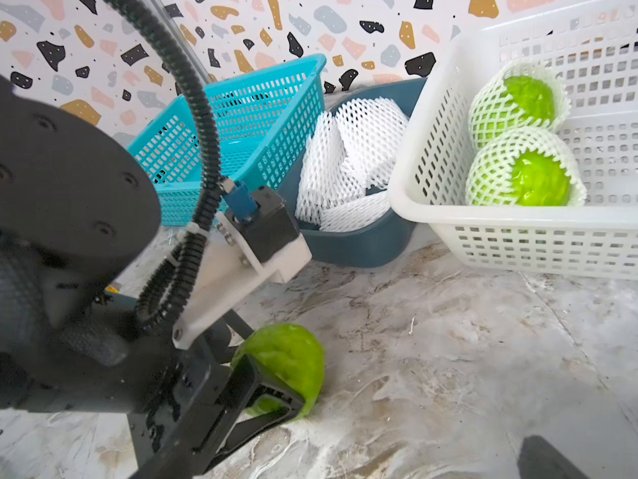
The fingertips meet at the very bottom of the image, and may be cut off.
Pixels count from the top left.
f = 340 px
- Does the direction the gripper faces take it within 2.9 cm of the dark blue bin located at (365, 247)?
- no
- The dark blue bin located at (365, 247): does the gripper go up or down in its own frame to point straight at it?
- down
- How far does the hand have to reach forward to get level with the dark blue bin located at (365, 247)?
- approximately 23.2 cm
